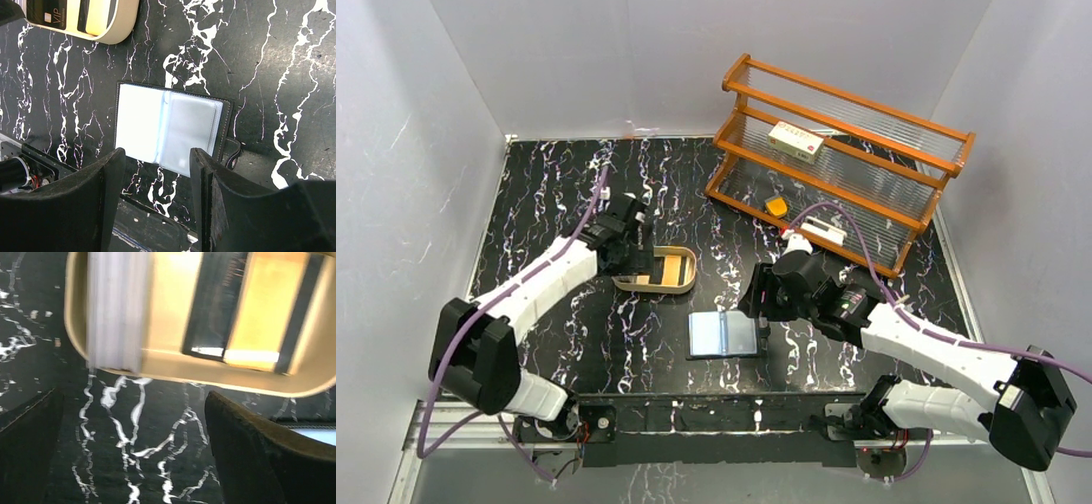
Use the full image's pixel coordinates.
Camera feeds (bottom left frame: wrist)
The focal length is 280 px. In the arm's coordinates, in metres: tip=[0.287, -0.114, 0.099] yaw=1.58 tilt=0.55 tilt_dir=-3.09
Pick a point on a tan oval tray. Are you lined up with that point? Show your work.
Tan oval tray: pixel (199, 380)
Going straight down, the gripper lands at: (135, 375)
Gap right in the image ≈ 0.043 m
Gap up in the image ≈ -0.009 m
Image right, in the arm's axes = (cos(yaw), sin(yaw)) = (cos(1.58), sin(1.58)) = (-0.009, 1.000)
Image up, in the arm's axes = (-sin(yaw), cos(yaw)) = (-1.000, -0.009)
Move = gap right × image right + gap up × image up = 0.043 × (-0.009, 1.000) + (-0.009) × (-1.000, -0.009) = (0.009, 0.043) m
Target = tip + move = (0.287, -0.114) + (0.009, 0.043) = (0.296, -0.071) m
Distance to move = √(0.009² + 0.043²) = 0.044 m
Lined up (within 0.02 m)? 0.044 ≥ 0.02, so no
